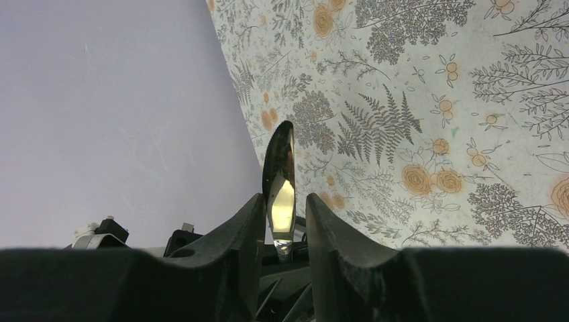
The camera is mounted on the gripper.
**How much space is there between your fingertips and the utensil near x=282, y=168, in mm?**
24 millimetres

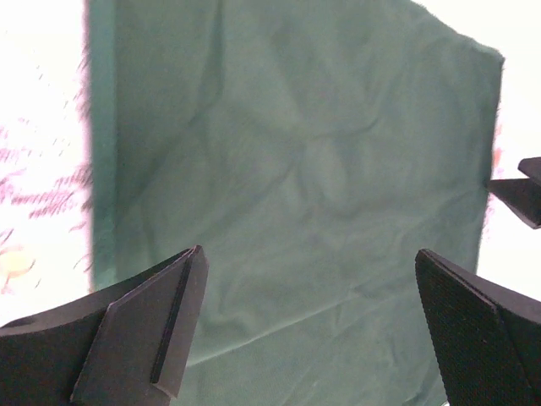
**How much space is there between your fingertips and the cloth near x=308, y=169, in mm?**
89 millimetres

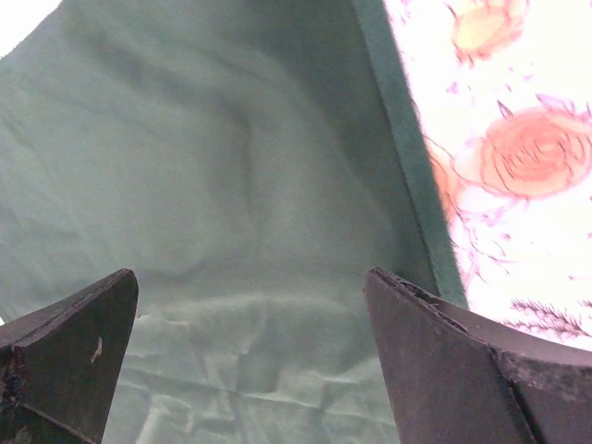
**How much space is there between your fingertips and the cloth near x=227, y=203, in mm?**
48 millimetres

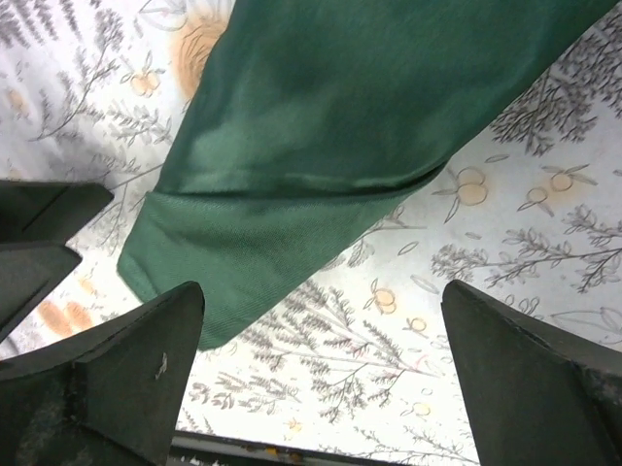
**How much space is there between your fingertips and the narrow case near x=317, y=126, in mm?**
59 millimetres

